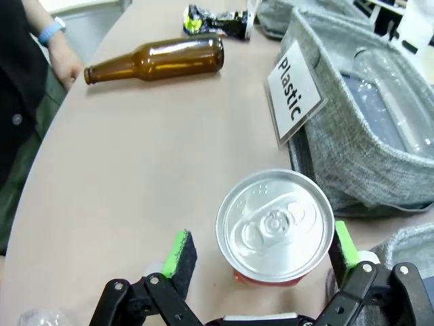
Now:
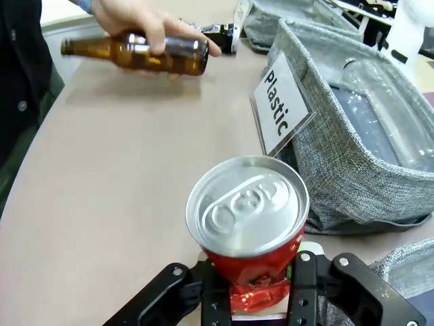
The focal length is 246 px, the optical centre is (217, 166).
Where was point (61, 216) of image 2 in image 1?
[81, 196]
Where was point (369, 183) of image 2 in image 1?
[376, 167]
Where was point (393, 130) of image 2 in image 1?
[401, 119]
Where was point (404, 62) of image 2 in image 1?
[414, 52]
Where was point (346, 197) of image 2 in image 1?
[354, 180]
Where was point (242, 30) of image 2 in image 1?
[255, 18]
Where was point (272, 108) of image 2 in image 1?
[286, 94]
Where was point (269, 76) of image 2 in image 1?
[283, 63]
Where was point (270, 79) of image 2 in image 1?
[283, 66]
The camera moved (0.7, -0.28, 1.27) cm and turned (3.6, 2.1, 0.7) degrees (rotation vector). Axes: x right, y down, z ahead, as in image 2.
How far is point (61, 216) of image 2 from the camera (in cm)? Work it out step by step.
Match in image 1: (81, 196)
Lens distortion: too large to triangulate
Depth ≈ 20.8 cm
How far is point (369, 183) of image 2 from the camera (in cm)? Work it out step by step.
Match in image 1: (376, 167)
Lens distortion: too large to triangulate
Depth ≈ 15.3 cm
